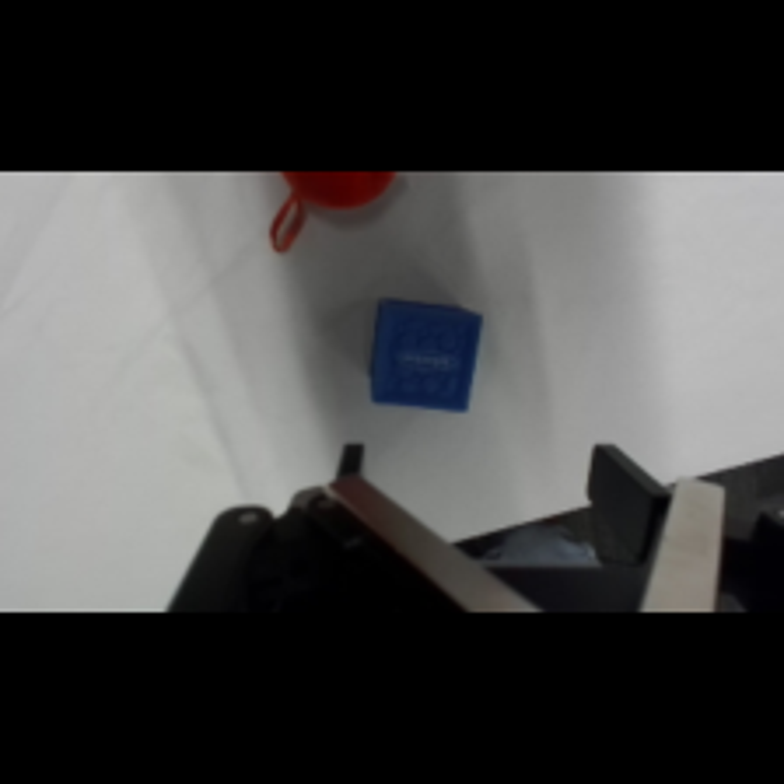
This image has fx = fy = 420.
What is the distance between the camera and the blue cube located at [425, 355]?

9.0 inches.

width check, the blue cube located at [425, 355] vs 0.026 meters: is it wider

Yes.

